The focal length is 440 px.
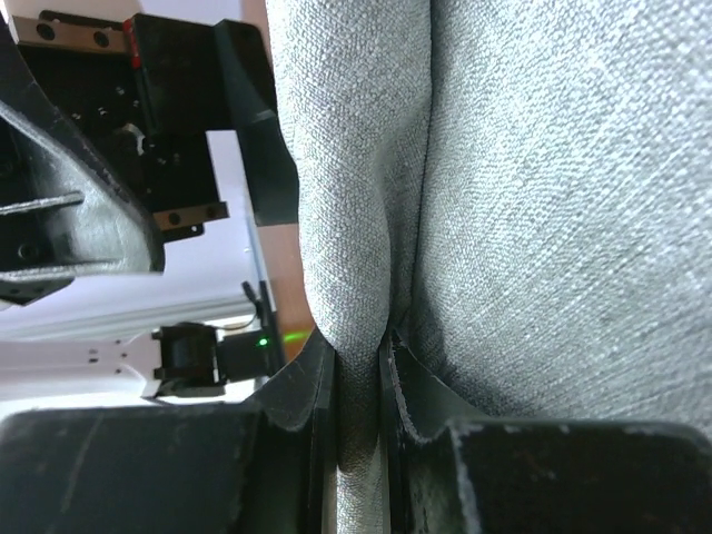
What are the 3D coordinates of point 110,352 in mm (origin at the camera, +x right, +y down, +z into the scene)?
(-279, 86, 476)

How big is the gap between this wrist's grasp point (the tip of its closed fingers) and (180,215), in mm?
115

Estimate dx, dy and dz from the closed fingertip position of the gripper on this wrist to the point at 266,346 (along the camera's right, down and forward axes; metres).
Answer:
(-0.124, 0.075, 0.409)

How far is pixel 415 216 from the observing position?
0.13m

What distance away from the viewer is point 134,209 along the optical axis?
12.0cm

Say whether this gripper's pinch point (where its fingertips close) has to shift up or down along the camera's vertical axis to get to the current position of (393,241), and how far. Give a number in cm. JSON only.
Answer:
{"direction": "up", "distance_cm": 2.7}

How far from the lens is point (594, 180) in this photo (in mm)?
69

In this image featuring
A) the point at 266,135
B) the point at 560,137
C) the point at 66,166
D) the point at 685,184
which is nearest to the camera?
the point at 685,184

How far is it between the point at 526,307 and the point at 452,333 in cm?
3.6

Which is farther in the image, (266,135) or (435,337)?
(266,135)

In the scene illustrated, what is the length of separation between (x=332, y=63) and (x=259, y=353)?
49.7cm

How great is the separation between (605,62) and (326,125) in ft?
0.19

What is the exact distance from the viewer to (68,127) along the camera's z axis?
13.0 cm

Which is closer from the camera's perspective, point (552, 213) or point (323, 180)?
point (552, 213)

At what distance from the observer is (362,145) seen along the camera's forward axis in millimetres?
103

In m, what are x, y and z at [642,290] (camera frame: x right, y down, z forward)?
(0.041, 0.002, 0.064)

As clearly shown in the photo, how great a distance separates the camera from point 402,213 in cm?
12.6

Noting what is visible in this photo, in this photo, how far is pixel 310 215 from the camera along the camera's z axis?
0.355ft

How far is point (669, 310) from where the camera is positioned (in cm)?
6.0

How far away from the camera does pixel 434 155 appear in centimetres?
11.8

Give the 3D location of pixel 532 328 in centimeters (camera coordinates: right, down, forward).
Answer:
(3.4, 1.1, 8.8)

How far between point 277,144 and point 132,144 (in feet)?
0.20

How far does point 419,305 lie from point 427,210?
0.03 meters

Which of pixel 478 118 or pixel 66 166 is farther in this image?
pixel 66 166

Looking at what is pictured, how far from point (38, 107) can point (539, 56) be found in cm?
14.0

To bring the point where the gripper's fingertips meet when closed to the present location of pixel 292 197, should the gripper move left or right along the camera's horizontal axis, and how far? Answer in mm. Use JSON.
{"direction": "left", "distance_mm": 32}

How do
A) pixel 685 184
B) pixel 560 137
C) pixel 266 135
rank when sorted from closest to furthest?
pixel 685 184
pixel 560 137
pixel 266 135
